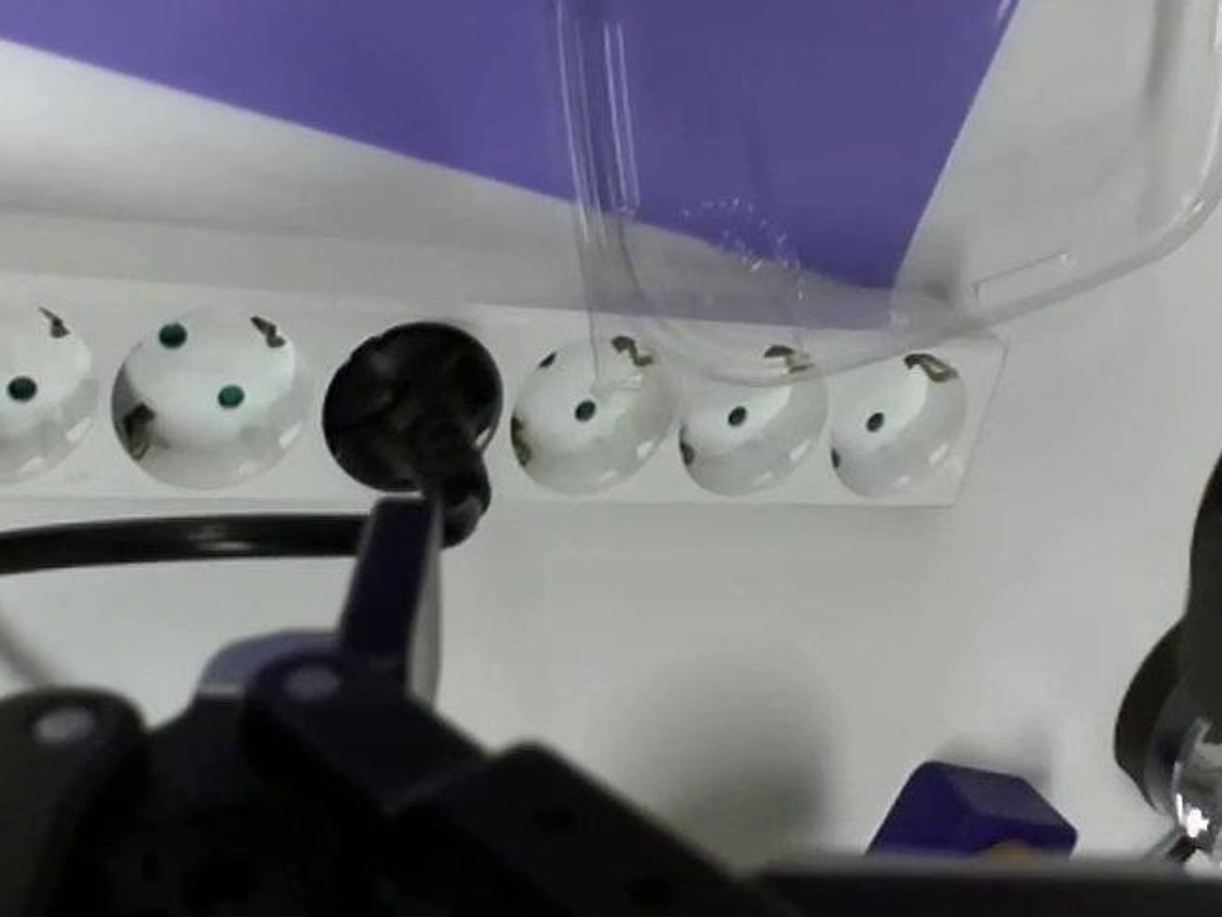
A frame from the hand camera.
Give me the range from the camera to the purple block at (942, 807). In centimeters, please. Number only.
45.5
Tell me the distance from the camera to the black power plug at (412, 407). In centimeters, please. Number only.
28.3
